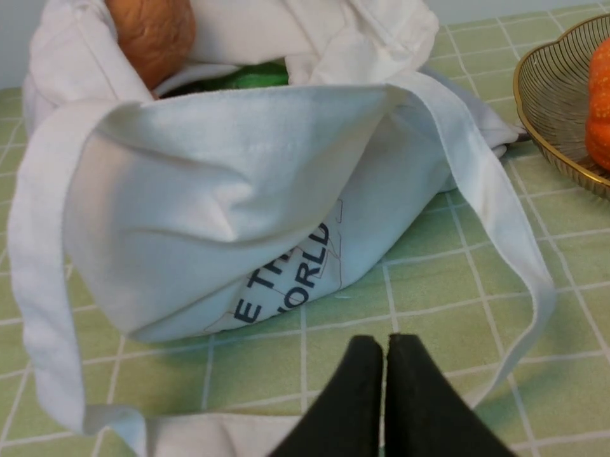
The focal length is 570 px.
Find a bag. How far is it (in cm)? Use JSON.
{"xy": [209, 197], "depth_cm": 22.4}
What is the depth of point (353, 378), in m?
0.095
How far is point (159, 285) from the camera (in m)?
0.246
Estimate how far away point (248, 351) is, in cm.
28.7
